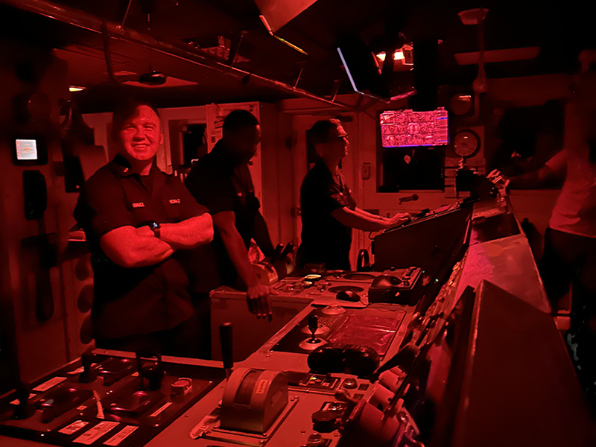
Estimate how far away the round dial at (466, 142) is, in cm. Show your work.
Edges: (466, 129), (466, 158)
Physical size ≈ 31.0 cm
Size in pixels = 158 - 129 = 29 px
Focal length ≈ 460 px
Depth = focal length * physical size / size in pixels = 460 * 31.0 / 29 = 491.7 cm
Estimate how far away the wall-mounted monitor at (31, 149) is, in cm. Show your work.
Edges: (11, 151), (47, 151)
Physical size ≈ 24.3 cm
Size in pixels = 47 - 11 = 36 px
Depth = focal length * physical size / size in pixels = 460 * 24.3 / 36 = 310.5 cm
